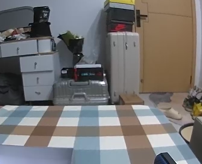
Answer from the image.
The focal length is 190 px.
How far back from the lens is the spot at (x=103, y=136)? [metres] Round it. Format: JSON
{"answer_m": 0.48}
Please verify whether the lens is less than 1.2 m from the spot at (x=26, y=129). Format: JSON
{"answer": true}
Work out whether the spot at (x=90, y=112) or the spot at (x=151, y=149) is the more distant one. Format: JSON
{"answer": "spot at (x=90, y=112)"}
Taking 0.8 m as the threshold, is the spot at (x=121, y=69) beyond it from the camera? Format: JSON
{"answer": true}
